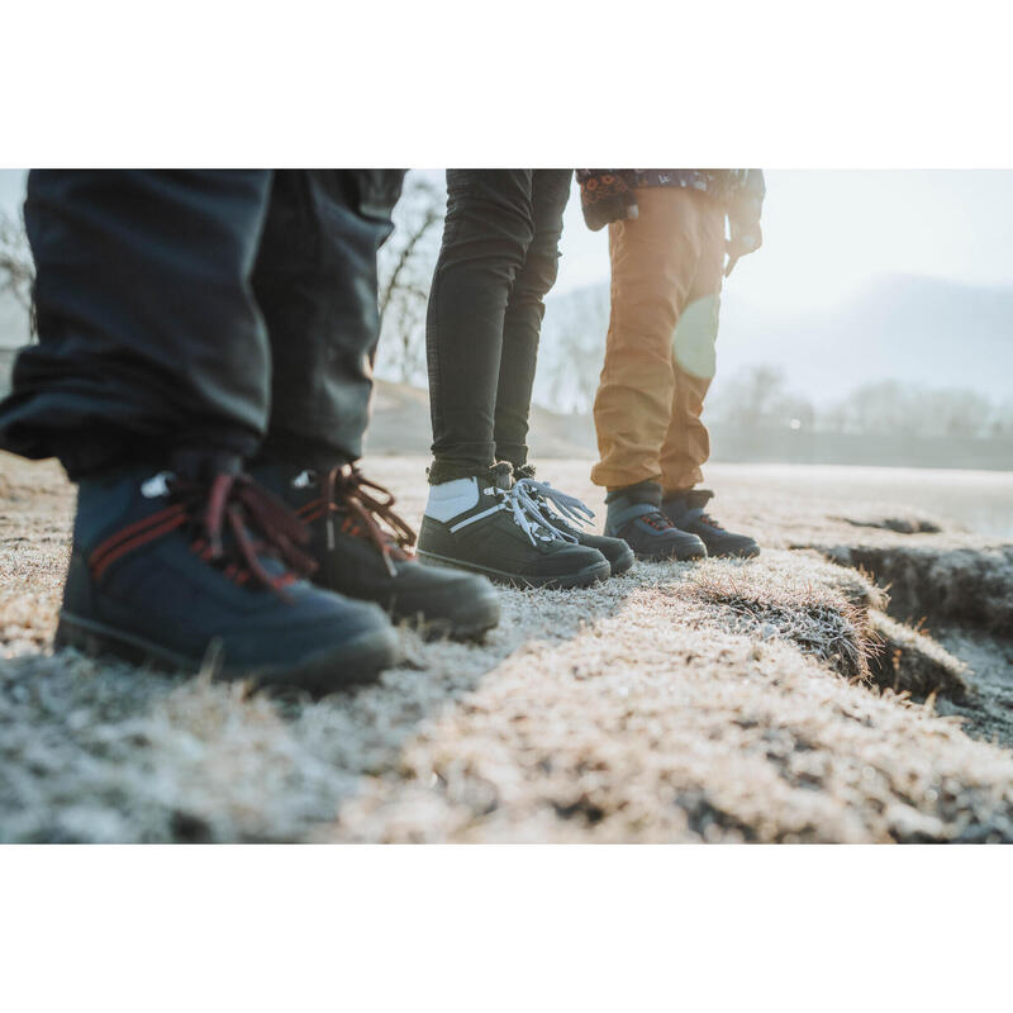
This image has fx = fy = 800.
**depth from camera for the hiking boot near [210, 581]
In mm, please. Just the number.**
555

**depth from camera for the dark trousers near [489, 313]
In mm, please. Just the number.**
984

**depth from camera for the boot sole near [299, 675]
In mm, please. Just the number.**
539

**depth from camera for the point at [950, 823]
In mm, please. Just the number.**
541

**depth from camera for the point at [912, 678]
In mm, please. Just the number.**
1191

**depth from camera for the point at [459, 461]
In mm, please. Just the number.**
990

